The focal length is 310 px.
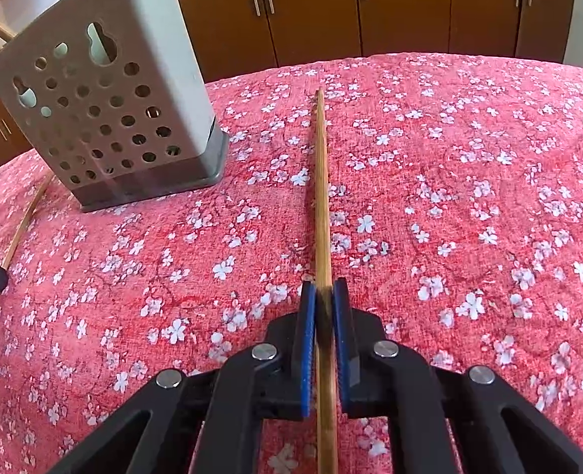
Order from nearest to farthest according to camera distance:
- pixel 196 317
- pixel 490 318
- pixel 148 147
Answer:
pixel 490 318, pixel 196 317, pixel 148 147

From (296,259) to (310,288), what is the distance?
32 millimetres

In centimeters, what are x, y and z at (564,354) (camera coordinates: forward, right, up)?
(8.4, 11.0, -5.3)

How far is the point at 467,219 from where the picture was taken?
137 mm

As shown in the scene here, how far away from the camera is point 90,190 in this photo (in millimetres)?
192

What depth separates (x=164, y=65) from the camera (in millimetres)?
127

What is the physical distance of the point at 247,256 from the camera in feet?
0.495

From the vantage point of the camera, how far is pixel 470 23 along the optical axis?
0.958 m

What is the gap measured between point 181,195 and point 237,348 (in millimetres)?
109

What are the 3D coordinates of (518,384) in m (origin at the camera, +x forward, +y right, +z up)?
(0.085, 0.084, -0.060)

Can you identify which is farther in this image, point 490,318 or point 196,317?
point 196,317

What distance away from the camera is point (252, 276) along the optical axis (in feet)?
0.471

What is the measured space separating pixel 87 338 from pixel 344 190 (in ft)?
0.545

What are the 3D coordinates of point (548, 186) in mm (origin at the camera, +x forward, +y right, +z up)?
(136, 153, 27)

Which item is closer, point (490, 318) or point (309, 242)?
point (490, 318)

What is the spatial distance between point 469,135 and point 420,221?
8.6 cm

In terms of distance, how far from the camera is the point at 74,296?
0.156m

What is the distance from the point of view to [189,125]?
15.9cm

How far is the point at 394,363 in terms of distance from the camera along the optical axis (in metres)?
0.072

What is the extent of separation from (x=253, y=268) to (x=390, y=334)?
0.225 ft

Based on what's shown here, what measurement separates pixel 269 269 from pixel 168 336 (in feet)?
0.191

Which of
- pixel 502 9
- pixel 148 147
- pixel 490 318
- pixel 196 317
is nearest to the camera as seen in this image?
pixel 490 318

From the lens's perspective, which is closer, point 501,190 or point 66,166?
point 501,190
